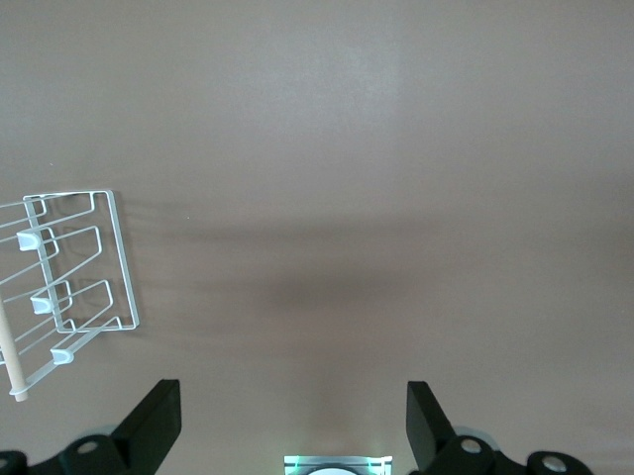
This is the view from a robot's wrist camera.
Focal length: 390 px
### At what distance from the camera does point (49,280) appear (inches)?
24.3

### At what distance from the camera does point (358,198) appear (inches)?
22.5

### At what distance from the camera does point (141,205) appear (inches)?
23.0

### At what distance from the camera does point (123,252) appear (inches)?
23.8

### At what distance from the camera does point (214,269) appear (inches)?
24.0

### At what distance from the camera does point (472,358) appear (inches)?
25.2

